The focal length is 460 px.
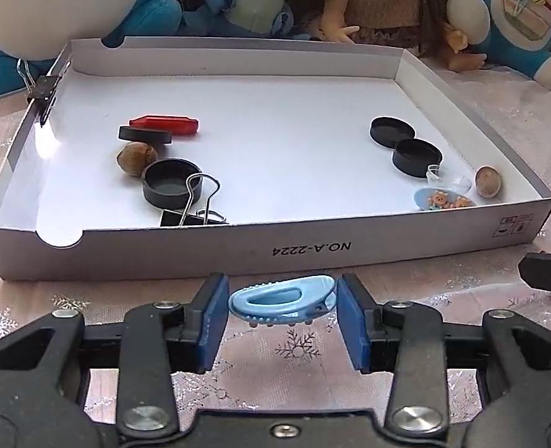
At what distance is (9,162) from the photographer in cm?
20.5

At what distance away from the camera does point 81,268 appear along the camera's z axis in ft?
0.622

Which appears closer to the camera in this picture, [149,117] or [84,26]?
[149,117]

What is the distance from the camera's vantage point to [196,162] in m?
0.276

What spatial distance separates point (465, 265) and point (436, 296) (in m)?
0.032

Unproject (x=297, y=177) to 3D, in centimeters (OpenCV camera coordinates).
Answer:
(1.3, -2.8, 27.6)

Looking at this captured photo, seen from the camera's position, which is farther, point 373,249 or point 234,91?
point 234,91

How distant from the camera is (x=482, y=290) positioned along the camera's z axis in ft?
0.694

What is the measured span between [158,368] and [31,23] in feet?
1.115

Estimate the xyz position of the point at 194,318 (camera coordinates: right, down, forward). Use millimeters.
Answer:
(-19, 22, 106)

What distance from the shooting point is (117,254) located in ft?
0.615

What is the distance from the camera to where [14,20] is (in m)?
0.299

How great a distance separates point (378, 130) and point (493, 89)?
0.654 feet

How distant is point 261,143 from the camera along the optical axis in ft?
0.981

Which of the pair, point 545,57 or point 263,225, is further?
point 545,57

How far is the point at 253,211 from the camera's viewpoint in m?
0.249

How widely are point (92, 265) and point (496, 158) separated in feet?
0.834

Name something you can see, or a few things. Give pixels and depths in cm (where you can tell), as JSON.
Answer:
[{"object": "binder clip", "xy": [198, 209]}, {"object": "flat black lid", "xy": [145, 135], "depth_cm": 25.9}, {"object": "black cap", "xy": [172, 182], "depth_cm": 25.1}, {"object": "light blue hair clip", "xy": [281, 301], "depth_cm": 15.8}, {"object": "shallow white cardboard tray", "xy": [262, 259], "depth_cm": 20.6}]
